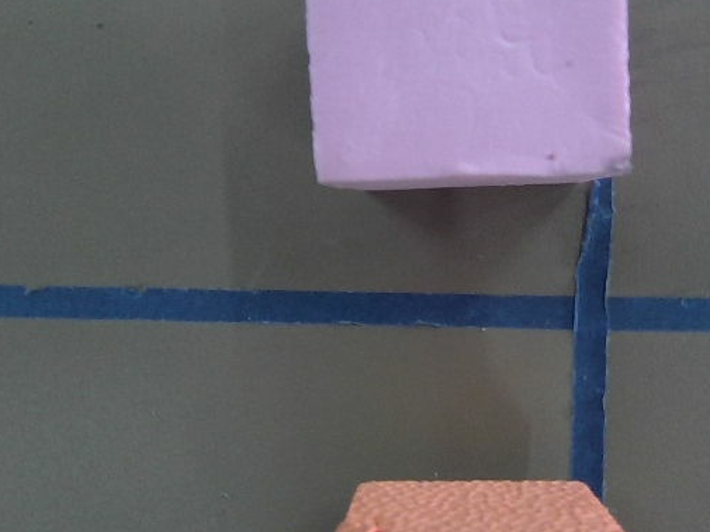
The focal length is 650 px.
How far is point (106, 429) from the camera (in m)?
0.19
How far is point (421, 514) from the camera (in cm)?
12.9
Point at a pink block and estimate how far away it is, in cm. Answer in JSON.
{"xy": [467, 34], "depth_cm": 12.3}
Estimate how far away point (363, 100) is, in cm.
12.6
